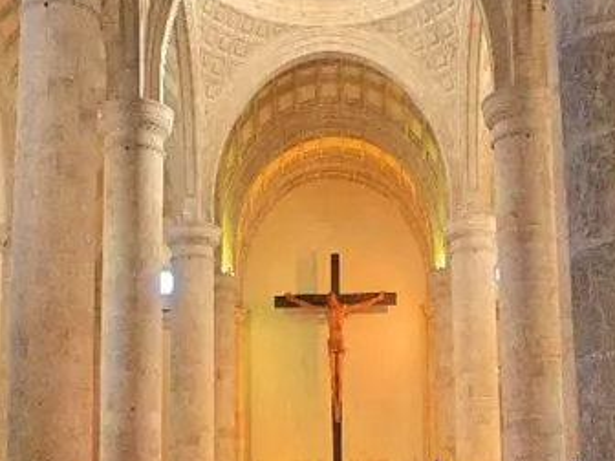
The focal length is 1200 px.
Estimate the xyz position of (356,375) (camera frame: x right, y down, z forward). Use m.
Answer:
(1.87, 5.60, 46.10)

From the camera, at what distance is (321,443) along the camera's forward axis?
45.3 m

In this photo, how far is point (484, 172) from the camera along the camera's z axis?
1325 inches

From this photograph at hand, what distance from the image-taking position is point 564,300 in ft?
48.9

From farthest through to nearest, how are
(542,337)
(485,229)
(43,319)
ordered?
(485,229) → (542,337) → (43,319)

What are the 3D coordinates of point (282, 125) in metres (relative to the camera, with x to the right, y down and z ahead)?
(-0.83, -3.52, 40.44)

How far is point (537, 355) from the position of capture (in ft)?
64.5

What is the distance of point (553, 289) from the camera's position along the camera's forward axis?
20.2 meters

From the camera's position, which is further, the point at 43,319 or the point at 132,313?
the point at 132,313

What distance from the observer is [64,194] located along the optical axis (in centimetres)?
1474

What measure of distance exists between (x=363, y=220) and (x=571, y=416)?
110ft

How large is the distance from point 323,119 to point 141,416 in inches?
866

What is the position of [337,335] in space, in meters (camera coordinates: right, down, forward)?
(1.08, 3.77, 42.92)

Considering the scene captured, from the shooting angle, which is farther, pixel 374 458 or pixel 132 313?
pixel 374 458

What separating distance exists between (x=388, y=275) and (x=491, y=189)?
1259 centimetres

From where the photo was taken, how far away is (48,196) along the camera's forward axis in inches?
578

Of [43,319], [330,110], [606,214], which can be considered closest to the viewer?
[606,214]

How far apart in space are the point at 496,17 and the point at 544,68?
4.52 feet

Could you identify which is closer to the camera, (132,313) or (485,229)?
(132,313)

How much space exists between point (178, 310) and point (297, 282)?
17.0m

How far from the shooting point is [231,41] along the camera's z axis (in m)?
33.5

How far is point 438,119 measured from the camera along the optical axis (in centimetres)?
3279

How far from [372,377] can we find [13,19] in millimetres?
22829
